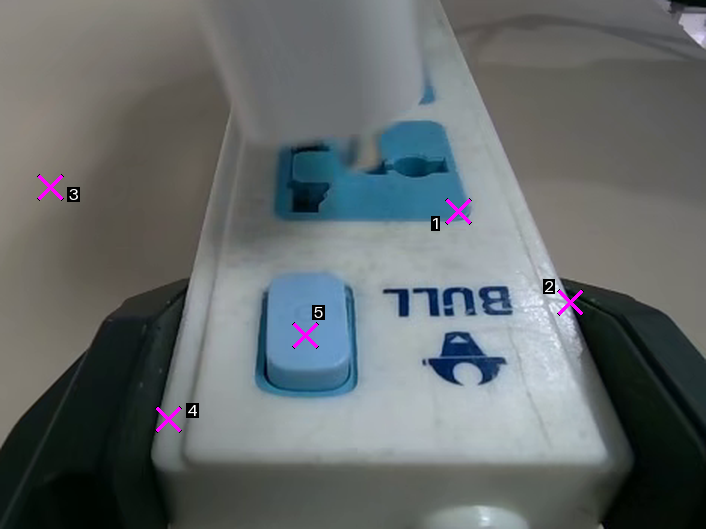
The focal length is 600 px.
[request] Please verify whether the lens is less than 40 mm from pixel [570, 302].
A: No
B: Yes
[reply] A
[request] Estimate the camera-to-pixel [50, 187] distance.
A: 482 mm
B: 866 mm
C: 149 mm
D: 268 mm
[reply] C
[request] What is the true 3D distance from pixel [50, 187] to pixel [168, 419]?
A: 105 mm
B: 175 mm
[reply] A
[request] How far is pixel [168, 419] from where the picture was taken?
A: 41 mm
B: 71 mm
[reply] B
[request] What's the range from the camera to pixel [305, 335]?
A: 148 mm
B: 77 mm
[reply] B
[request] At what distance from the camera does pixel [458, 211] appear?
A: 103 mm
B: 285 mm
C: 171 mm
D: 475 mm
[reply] A
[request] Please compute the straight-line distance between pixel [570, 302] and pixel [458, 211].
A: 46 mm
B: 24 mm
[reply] B
